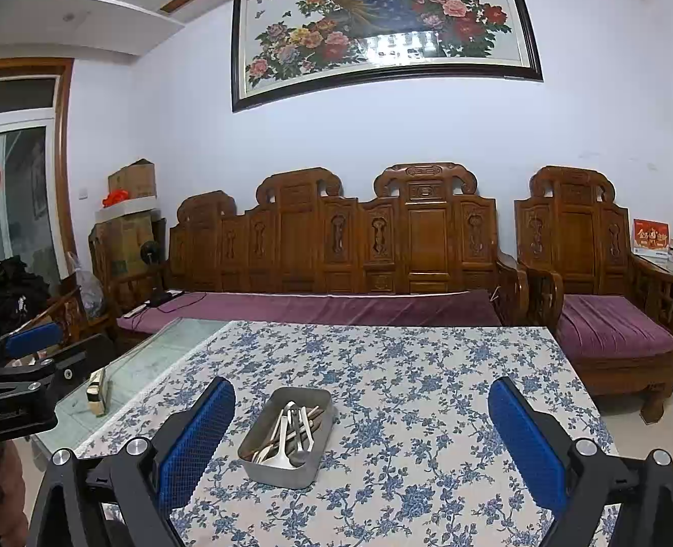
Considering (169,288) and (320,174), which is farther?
(169,288)

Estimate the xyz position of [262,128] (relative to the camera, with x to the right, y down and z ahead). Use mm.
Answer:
(-460, -880, 1721)

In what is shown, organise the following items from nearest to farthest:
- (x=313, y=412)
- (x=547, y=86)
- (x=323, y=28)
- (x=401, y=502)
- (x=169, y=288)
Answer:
(x=401, y=502)
(x=313, y=412)
(x=547, y=86)
(x=323, y=28)
(x=169, y=288)

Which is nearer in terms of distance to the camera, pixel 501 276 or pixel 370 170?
pixel 501 276

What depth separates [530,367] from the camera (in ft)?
2.03

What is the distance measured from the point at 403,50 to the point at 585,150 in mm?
1103

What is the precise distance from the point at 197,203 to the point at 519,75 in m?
2.11

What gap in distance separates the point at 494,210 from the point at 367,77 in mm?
976

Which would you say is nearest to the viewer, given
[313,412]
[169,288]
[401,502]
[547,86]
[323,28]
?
[401,502]

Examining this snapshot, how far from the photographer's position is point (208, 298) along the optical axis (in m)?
1.79

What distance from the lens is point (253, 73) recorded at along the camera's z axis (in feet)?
5.35

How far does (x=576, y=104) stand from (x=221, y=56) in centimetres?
220.4

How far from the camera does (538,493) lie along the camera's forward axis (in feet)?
0.19

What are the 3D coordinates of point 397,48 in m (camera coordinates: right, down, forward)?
(0.297, -1.227, 1.352)

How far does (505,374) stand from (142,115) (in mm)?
2895

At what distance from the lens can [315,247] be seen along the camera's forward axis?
169.3cm

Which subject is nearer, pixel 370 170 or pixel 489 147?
pixel 489 147

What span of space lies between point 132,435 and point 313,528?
462 millimetres

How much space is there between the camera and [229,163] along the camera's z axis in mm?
1846

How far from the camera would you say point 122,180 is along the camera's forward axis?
189.6 cm

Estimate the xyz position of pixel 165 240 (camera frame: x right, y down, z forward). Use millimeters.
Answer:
(-1317, -266, 2134)

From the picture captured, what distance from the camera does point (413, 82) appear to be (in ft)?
4.58

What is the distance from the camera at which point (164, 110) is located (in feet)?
6.27
